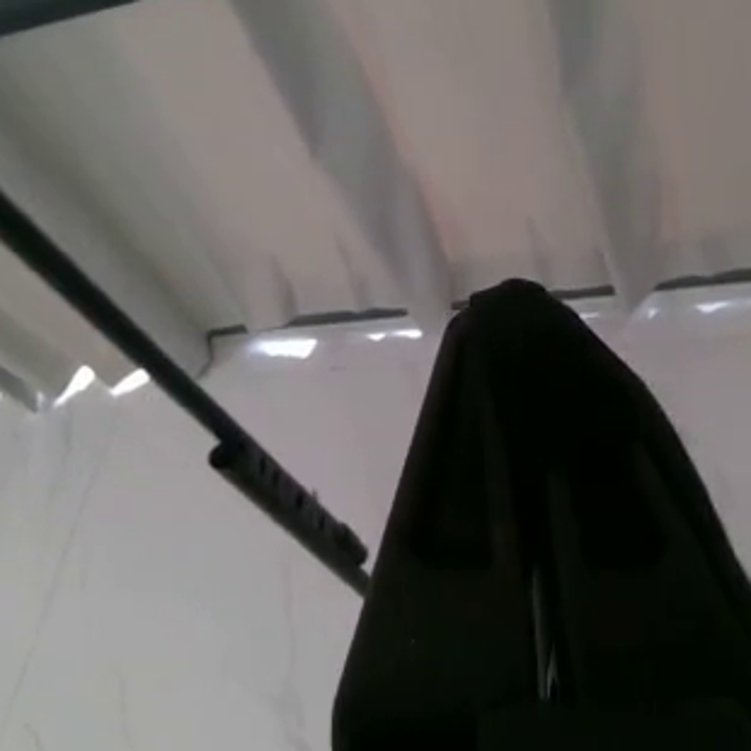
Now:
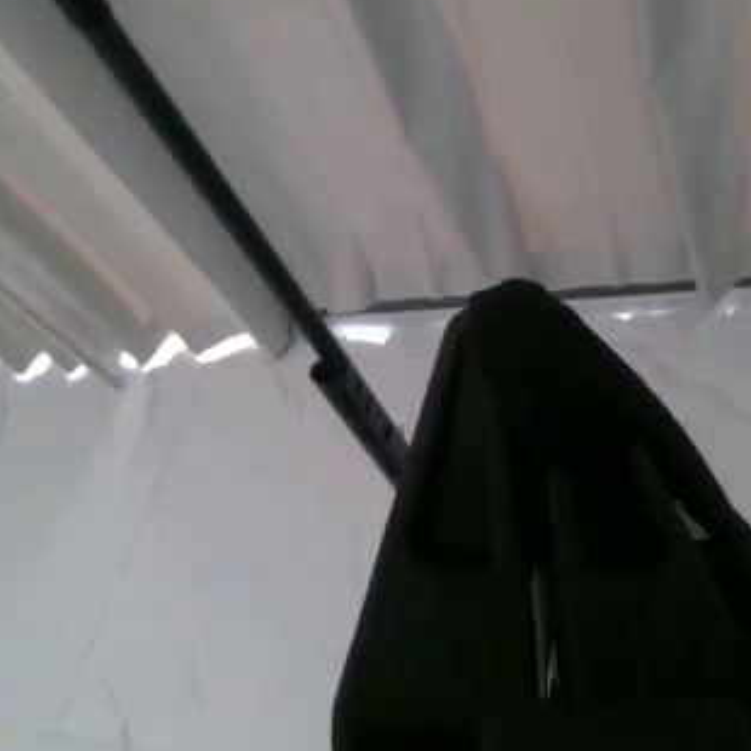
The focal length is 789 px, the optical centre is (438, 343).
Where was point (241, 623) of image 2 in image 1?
[170, 660]
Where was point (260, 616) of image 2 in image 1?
[190, 651]
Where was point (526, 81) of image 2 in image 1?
[435, 94]
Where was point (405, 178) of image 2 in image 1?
[317, 193]
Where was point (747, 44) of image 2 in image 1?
[655, 56]
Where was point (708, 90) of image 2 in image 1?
[619, 102]
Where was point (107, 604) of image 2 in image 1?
[30, 646]
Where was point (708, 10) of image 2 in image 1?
[614, 23]
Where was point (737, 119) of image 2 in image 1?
[649, 129]
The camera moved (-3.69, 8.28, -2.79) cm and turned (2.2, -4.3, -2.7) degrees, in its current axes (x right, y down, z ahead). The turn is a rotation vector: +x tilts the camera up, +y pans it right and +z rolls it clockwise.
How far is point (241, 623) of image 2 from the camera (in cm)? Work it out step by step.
Match in image 1: (170, 660)
Lens distortion: small
Without the rotation = (170, 660) rotated by (-2.2, 4.3, 2.7) degrees = (216, 676)
Disparity in y = 676 - 623 = 53 px
Pixels from centre = 676 - 343 = 333 px
Depth = (focal length * move down - pixels from centre * move ahead) / disparity = (789 * 8.28 - 333 * (-2.79)) / 53 = (6532.92 - (-929.07)) / 53 = 7461.99 / 53 = 140.8 cm
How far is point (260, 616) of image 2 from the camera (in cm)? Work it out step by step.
Match in image 1: (190, 651)
Lens distortion: small
Without the rotation = (190, 651) rotated by (-2.2, 4.3, 2.7) degrees = (236, 669)
Disparity in y = 669 - 616 = 53 px
Pixels from centre = 669 - 343 = 326 px
Depth = (focal length * move down - pixels from centre * move ahead) / disparity = (789 * 8.28 - 326 * (-2.79)) / 53 = (6532.92 - (-909.54)) / 53 = 7442.46 / 53 = 140.4 cm
